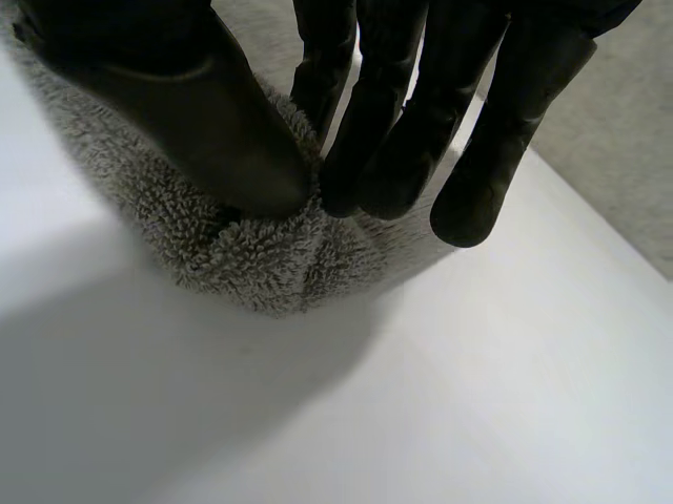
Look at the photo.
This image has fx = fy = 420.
### What's the depth of the spot at pixel (535, 152) in this frame?
Depth: 61.3 centimetres.

### Estimate the camera's range to the spot at pixel (672, 393).
Looks like 38.6 centimetres.

### how far away is the spot at pixel (603, 222) from the camera in this shot
Approximately 57.6 centimetres.

### How far apart are the spot at pixel (628, 36) and the spot at pixel (627, 89) in real space, point to point?
That's roughly 6.5 centimetres.

### What's the distance to the spot at pixel (627, 89) from the camera position?
The camera is 53.7 centimetres from the spot at pixel (627, 89).

### Find the real distance, not the image one, between the spot at pixel (603, 222) and the spot at pixel (535, 152).
Close to 13.6 centimetres.

### At what distance from the camera does the spot at pixel (626, 24) appear?
51.9 centimetres, roughly.

### Estimate the distance from the camera to the spot at pixel (563, 137).
Somewhere near 59.3 centimetres.

